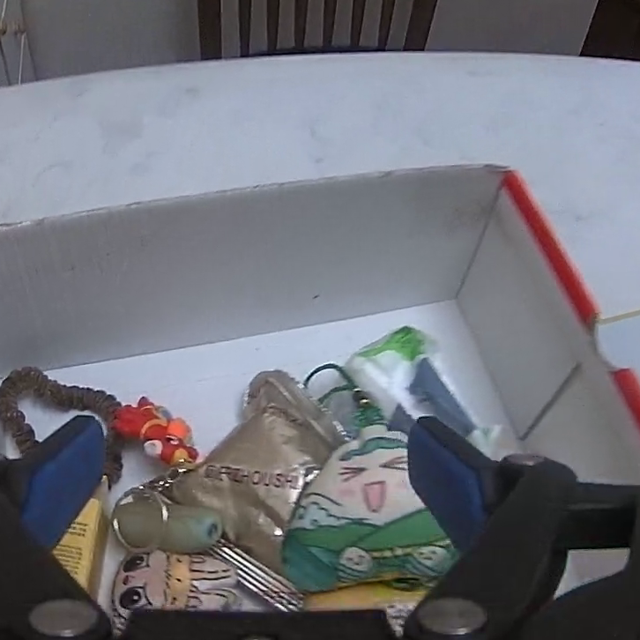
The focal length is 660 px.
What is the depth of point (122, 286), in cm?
31.0
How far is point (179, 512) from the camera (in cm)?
27.1
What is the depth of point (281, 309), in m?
0.355
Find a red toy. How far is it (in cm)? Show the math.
Position in the image: (164, 435)
Opposite edges: (118, 408), (198, 455)
Size in pixels = √((198 − 118)² + (455 − 408)²) = 93 px
Real size ≈ 4.5 cm
Depth = focal length × real size / size in pixels = 660 × 4.5 / 93 = 31.9 cm
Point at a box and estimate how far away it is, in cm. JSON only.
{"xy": [168, 300], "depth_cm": 32.6}
